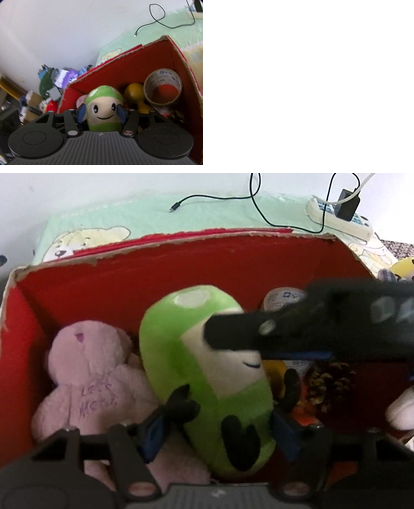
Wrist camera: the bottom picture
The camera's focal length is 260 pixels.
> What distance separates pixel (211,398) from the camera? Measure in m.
0.135 m, roughly.
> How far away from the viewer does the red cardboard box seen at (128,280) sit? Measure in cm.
It's about 19.3 cm away.
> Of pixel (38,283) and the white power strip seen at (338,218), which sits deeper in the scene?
The white power strip seen at (338,218).
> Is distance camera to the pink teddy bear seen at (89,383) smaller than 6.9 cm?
no
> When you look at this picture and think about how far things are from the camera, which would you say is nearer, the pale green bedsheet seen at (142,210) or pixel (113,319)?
That's pixel (113,319).
